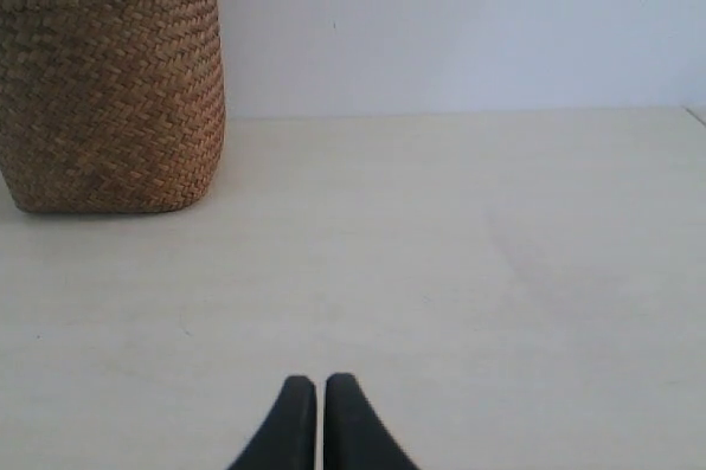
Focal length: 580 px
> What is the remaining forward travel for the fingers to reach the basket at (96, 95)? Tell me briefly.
The basket at (96, 95): 35 cm.
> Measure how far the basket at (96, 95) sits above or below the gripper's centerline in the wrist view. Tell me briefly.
Move 4 cm up.
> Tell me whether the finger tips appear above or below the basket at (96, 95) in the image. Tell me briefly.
In the image, the finger tips are below the basket at (96, 95).
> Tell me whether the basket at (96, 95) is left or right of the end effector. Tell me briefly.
Easy: left.
